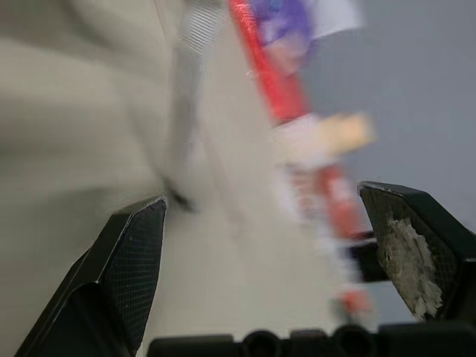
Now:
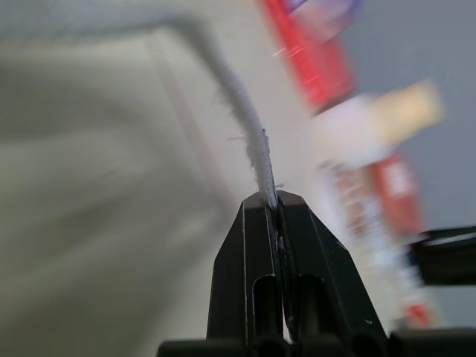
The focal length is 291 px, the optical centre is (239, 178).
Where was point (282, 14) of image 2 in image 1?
[256, 48]
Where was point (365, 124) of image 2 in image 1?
[315, 137]
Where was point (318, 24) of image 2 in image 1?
[283, 60]
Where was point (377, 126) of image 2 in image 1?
[324, 140]
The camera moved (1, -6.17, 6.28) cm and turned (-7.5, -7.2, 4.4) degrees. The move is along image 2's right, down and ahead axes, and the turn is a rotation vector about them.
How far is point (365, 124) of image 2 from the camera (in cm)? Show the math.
In image 1: (315, 137)
Lens distortion: small
With the camera's turn undone = (315, 137) rotated by (7.5, 7.2, -4.4) degrees = (353, 87)
Parallax in y = 87 - 124 = -37 px
Pixels from centre = 87 - 178 = -91 px
Depth = (focal length × move down - pixels from centre × move ahead) / parallax = (291 × (-6.17) - (-91) × 6.28) / (-37) = (-1795.47 - (-571.48)) / (-37) = -1223.99 / (-37) = 33.1 cm
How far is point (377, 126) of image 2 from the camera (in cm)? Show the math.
In image 1: (324, 140)
Lens distortion: small
With the camera's turn undone = (324, 140) rotated by (7.5, 7.2, -4.4) degrees = (364, 89)
Parallax in y = 89 - 126 = -37 px
Pixels from centre = 89 - 178 = -89 px
Depth = (focal length × move down - pixels from centre × move ahead) / parallax = (291 × (-6.17) - (-89) × 6.28) / (-37) = (-1795.47 - (-558.92)) / (-37) = -1236.55 / (-37) = 33.4 cm
